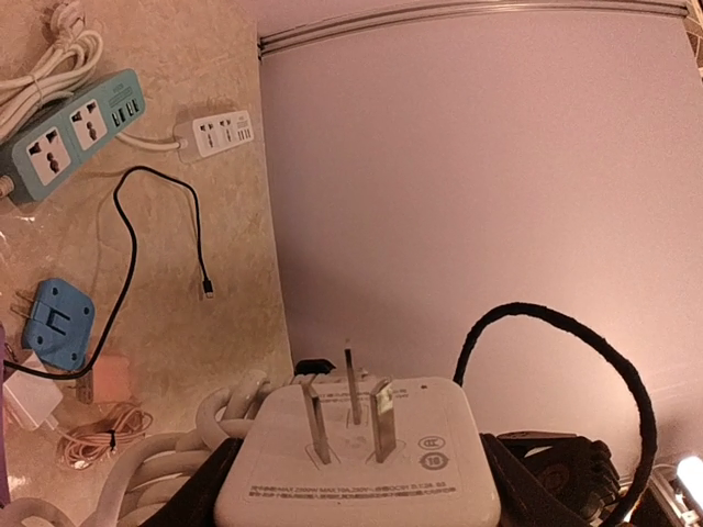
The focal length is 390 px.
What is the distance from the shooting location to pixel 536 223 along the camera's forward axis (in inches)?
25.39

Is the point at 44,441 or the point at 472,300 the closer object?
the point at 44,441

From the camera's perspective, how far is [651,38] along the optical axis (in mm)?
542

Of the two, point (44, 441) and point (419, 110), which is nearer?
point (44, 441)

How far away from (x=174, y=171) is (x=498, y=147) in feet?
1.77

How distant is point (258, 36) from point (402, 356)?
71.4cm

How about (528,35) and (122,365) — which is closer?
(122,365)

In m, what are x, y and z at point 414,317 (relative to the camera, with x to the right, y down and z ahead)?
(0.115, 0.100, 0.709)

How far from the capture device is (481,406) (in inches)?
27.26

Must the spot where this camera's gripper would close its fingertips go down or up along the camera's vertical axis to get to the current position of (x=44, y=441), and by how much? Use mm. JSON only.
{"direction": "down", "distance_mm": 86}

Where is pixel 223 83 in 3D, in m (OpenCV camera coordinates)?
(-0.199, -0.278, 0.534)

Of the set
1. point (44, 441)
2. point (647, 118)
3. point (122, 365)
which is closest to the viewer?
point (44, 441)

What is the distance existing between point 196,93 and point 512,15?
610 millimetres

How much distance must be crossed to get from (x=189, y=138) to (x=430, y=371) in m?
0.57

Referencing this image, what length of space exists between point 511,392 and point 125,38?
32.27 inches

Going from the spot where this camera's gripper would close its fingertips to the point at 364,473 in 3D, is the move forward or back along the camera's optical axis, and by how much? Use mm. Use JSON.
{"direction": "back", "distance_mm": 18}

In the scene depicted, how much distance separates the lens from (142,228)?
361mm

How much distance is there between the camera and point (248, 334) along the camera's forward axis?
560mm

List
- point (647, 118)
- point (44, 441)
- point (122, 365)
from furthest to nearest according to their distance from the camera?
1. point (647, 118)
2. point (122, 365)
3. point (44, 441)

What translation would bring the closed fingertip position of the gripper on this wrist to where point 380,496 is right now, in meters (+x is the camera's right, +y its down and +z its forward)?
(0.005, -0.003, -0.024)

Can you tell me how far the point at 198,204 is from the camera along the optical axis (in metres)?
0.46

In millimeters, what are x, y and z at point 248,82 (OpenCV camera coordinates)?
(-182, -318, 616)

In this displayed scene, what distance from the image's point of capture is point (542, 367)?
2.162 feet

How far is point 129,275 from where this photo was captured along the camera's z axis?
33.7cm

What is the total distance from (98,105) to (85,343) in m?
0.20

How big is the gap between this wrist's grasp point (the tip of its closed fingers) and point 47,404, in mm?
243

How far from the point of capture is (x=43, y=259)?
24.0cm
